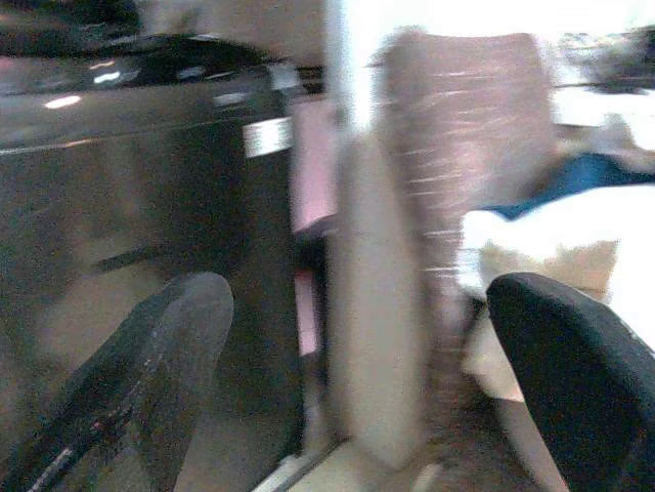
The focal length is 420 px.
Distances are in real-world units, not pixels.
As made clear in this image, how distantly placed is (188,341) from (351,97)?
66.7 cm

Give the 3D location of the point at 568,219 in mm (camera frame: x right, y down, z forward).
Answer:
(219, -22, 379)

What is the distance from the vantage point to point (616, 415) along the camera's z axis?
2.42 inches

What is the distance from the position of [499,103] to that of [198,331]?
0.55 m

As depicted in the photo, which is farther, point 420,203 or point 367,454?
point 367,454

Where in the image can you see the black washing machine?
(132, 185)

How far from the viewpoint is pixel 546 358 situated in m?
0.08

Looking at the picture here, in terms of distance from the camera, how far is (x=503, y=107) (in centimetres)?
53.4

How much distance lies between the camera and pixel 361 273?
32.49 inches

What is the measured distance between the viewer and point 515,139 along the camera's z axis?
0.55m

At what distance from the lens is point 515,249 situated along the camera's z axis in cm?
41.9

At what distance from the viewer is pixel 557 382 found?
75 millimetres

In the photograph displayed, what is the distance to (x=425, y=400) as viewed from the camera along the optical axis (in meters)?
0.55

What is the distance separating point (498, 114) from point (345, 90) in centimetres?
26.5

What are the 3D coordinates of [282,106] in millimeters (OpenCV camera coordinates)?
(-69, -210, 637)

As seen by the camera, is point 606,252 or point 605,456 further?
point 606,252

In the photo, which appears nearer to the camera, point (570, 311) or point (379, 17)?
point (570, 311)

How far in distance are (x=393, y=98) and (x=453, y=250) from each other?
0.18 metres
